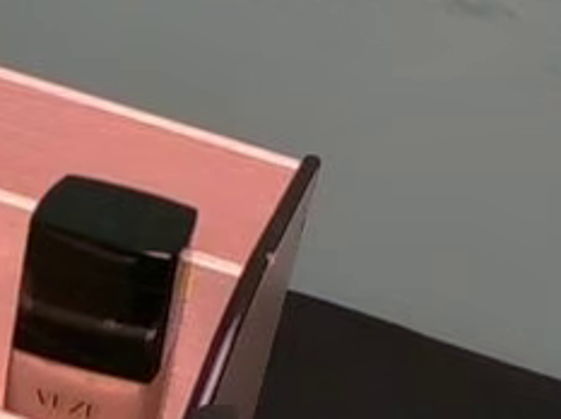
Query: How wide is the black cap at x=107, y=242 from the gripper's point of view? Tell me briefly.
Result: Approximately 3.7 centimetres.
